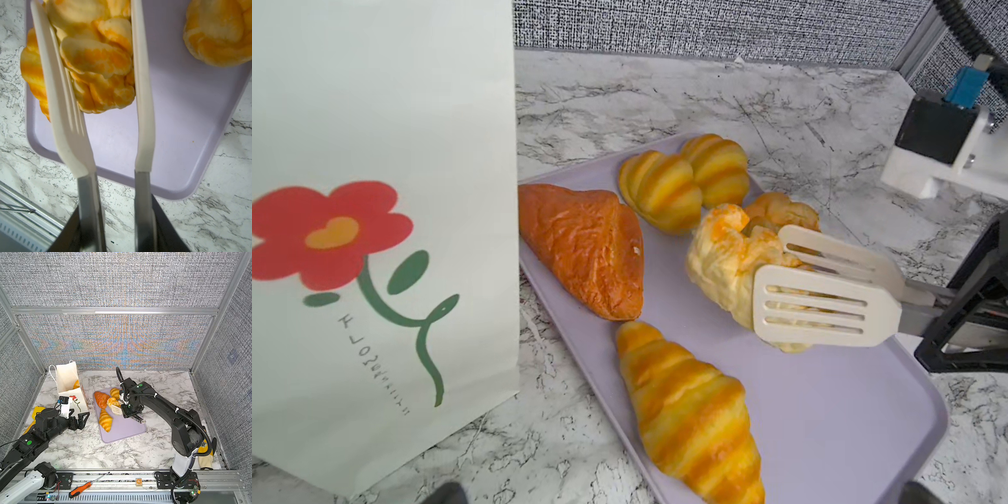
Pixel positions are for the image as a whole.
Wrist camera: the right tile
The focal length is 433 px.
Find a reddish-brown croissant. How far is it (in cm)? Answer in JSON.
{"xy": [586, 246], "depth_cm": 33.6}
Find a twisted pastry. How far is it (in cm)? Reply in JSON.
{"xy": [722, 264], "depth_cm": 29.0}
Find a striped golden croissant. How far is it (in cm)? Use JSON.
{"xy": [690, 420], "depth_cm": 28.3}
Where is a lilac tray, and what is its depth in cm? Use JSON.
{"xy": [844, 433], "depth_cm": 35.9}
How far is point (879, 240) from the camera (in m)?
0.51
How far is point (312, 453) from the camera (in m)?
0.19
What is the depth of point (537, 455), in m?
0.29
